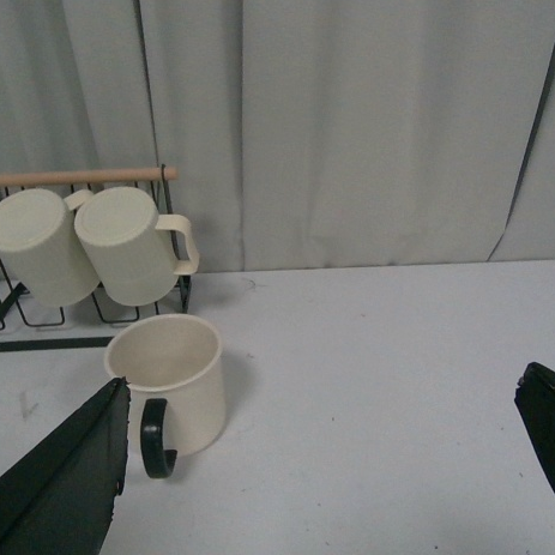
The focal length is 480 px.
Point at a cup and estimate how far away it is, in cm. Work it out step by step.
Position in the image: (164, 354)
Edges: (151, 317), (194, 453)
Size in pixels = √((194 - 151)² + (453 - 317)²) = 143 px
Real size ≈ 12.1 cm
Depth = focal length · real size / size in pixels = 480 · 12.1 / 143 = 40.6 cm
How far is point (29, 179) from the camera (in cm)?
49.1
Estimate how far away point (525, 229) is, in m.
0.614
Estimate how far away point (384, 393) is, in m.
0.452
